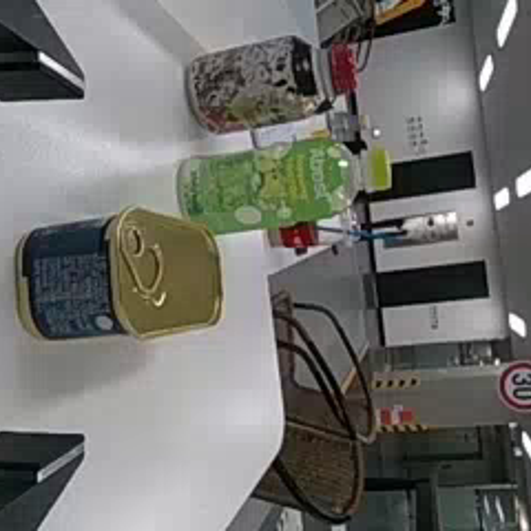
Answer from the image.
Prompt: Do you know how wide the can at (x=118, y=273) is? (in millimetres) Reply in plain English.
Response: The real width of the can at (x=118, y=273) is roughly 47 millimetres.

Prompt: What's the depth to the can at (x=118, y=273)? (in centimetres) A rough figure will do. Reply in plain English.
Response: Looking through the camera, the can at (x=118, y=273) is about 19 centimetres away.

